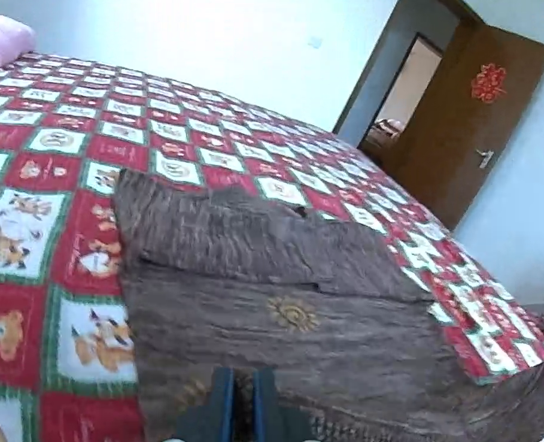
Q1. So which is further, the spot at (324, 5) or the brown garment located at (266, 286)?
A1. The spot at (324, 5) is deeper.

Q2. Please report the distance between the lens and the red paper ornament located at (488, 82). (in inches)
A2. The red paper ornament located at (488, 82) sits about 85.5 in away.

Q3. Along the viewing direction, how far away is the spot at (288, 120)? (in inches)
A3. Roughly 53.6 in.

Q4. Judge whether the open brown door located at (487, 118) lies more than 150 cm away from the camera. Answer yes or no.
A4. yes

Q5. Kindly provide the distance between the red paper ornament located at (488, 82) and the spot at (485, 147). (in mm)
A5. 512 mm

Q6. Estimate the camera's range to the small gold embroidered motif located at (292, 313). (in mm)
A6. That's 328 mm.

